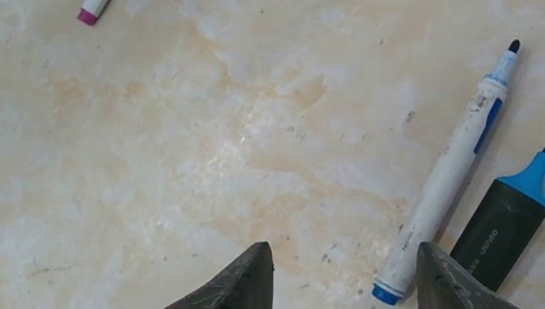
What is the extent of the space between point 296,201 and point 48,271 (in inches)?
6.31

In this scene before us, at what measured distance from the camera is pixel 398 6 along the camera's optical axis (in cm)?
27.9

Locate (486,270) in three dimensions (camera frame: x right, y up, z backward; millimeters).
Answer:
(94, -51, -220)

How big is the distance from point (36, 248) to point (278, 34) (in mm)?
193

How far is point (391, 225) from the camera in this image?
25.5 centimetres

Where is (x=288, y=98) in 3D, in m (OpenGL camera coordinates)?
(0.010, 0.030, -0.293)

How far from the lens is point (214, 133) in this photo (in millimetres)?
307

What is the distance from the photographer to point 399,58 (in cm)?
27.2

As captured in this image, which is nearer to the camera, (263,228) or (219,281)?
(219,281)

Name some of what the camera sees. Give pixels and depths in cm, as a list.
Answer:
- uncapped white pen [448,173]: 24.0 cm

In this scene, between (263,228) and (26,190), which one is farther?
(26,190)

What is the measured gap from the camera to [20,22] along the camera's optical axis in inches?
15.27

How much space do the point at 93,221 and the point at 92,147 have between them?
0.147ft

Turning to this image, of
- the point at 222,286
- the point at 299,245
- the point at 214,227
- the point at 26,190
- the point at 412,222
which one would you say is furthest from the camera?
the point at 26,190

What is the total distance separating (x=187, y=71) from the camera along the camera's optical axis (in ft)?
1.064

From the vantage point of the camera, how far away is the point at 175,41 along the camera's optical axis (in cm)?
33.3

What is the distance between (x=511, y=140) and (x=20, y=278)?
29.3 cm

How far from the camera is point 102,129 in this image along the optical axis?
34.0 centimetres
